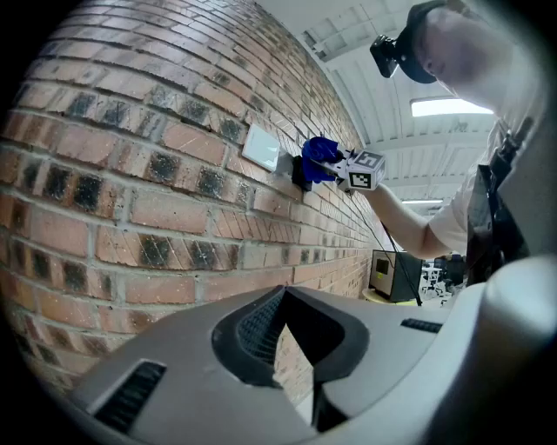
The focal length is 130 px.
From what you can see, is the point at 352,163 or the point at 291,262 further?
the point at 291,262

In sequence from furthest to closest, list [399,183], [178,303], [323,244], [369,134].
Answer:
[399,183] → [369,134] → [323,244] → [178,303]

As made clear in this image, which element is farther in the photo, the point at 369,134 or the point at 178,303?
the point at 369,134

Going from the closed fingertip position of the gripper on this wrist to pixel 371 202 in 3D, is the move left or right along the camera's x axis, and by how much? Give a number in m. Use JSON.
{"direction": "right", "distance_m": 0.257}

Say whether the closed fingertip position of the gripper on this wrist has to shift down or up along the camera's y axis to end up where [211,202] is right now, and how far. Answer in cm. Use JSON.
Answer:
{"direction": "up", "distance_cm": 8.6}

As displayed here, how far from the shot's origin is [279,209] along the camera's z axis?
326mm

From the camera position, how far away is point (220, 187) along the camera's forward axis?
219mm

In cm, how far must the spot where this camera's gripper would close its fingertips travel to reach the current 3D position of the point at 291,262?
26.0

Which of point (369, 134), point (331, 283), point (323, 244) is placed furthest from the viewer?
point (369, 134)

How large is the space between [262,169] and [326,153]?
0.174m

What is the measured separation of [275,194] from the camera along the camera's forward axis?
0.315 m

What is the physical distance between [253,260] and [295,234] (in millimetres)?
150

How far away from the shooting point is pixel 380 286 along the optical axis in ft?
3.521

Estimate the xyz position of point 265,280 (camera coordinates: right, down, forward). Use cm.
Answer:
(-3.2, 13.9, 29.6)

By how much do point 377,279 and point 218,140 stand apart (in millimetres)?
1688

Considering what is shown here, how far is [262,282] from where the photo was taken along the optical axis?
0.288 m

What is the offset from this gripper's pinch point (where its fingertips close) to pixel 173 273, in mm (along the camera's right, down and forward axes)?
(-171, 26, 53)

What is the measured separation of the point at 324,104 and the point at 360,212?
2.777 feet

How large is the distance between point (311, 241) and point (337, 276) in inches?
14.68

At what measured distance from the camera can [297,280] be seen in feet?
1.258

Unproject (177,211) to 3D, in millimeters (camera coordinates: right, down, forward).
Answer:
(-155, -16, 169)

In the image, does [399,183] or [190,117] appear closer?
[190,117]

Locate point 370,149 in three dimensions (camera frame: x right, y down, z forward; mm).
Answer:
(1537, -1243, 1798)

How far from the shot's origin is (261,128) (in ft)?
0.914

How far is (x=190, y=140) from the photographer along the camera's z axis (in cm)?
17.3

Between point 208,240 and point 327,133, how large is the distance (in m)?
0.690

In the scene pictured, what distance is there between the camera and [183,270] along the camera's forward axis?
17.4 centimetres
